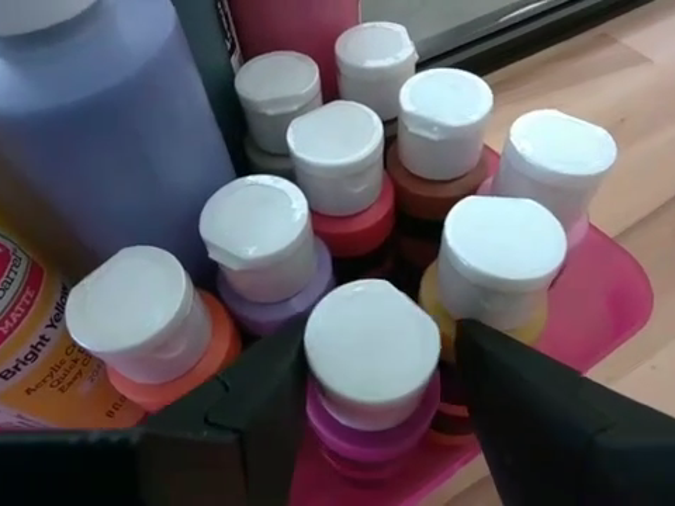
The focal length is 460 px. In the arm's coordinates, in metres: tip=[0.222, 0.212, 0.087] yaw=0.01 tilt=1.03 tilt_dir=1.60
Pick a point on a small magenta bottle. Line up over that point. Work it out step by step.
Small magenta bottle: pixel (370, 409)
Spot straight below the gripper: (385, 336)
Gap right in the image ≈ -0.004 m
Gap up in the image ≈ -0.022 m
Image right, in the arm's axes = (cos(yaw), sin(yaw)) = (cos(0.01), sin(0.01)) = (1.000, 0.010)
Image up, in the arm's axes = (-sin(yaw), cos(yaw)) = (-0.010, 1.000)
Move = gap right · image right + gap up · image up = -0.004 · (1.000, 0.010) + (-0.022) · (-0.010, 1.000) = (-0.004, -0.022) m
Target = tip + move = (0.222, 0.212) + (-0.004, -0.022) = (0.218, 0.190) m
Length of the move = √((-0.004)² + (-0.022)²) = 0.022 m
Lined up already (within 0.02 m)? 0.022 ≥ 0.02, so no
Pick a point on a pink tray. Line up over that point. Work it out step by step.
Pink tray: pixel (609, 298)
Spot straight below the gripper: (385, 336)
Gap right in the image ≈ 0.070 m
Gap up in the image ≈ 0.022 m
Image right, in the arm's axes = (cos(yaw), sin(yaw)) = (cos(0.01), sin(0.01)) = (1.000, 0.010)
Image up, in the arm's axes = (-sin(yaw), cos(yaw)) = (-0.010, 1.000)
Move = gap right · image right + gap up · image up = 0.070 · (1.000, 0.010) + 0.022 · (-0.010, 1.000) = (0.070, 0.023) m
Target = tip + move = (0.222, 0.212) + (0.070, 0.023) = (0.292, 0.235) m
Length of the move = √(0.070² + 0.023²) = 0.074 m
Lined up already (within 0.02 m)? 0.074 ≥ 0.02, so no
